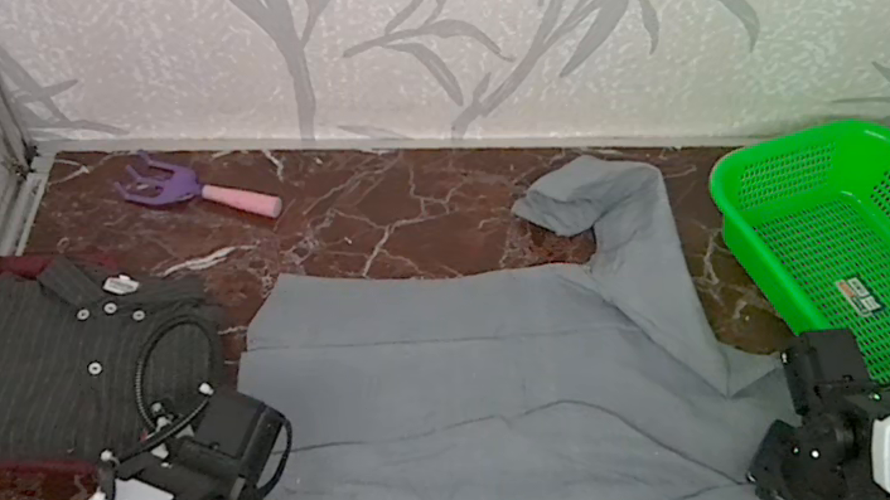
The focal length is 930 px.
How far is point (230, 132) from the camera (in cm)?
128.5
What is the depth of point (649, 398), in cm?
100.1
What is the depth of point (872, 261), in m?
1.12
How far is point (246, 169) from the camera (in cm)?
123.2
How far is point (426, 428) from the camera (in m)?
0.97
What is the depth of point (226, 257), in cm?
113.9
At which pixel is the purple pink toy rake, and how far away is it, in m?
(184, 188), 1.205 m
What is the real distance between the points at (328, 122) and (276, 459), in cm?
59.6
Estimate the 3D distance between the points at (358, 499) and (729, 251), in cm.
54.4
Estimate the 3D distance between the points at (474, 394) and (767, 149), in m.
0.47
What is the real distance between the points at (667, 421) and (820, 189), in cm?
41.0
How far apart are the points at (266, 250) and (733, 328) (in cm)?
56.2
